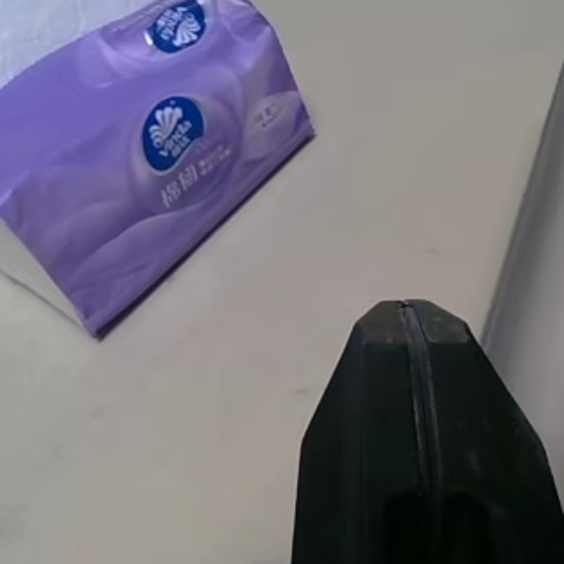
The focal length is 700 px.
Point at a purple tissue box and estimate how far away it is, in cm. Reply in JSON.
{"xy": [104, 163], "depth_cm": 21.5}
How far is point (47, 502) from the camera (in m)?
0.200
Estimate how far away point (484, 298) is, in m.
0.205
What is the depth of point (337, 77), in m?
0.307
